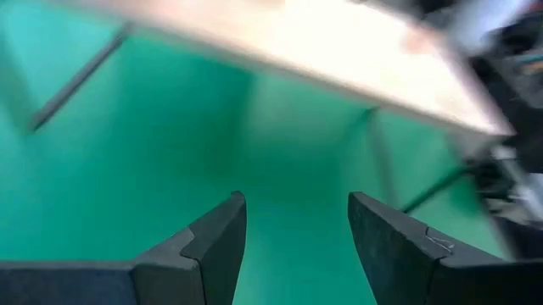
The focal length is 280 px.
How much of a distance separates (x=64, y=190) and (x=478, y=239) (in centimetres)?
46.7

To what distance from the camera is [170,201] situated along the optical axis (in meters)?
0.257

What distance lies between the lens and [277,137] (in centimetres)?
35.3

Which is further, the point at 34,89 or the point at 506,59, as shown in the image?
the point at 506,59

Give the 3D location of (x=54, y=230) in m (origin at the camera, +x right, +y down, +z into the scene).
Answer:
(-0.172, 0.060, 0.213)

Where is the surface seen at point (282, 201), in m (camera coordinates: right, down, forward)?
(0.010, 0.050, 0.297)

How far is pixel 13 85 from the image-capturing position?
279 mm

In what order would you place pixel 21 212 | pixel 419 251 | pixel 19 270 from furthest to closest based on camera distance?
pixel 21 212, pixel 419 251, pixel 19 270

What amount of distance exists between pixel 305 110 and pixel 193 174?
19.9 cm

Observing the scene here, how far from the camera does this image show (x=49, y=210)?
0.724 feet

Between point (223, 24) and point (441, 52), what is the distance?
10.45 inches

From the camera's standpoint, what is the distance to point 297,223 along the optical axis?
0.934ft

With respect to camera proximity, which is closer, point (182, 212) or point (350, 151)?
point (182, 212)

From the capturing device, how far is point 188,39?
0.588 feet

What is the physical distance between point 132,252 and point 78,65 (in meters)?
0.242

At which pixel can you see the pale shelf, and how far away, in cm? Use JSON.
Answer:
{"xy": [322, 51], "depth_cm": 22.2}

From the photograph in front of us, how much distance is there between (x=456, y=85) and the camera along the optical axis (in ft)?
0.879

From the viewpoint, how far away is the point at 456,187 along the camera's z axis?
40.6 centimetres
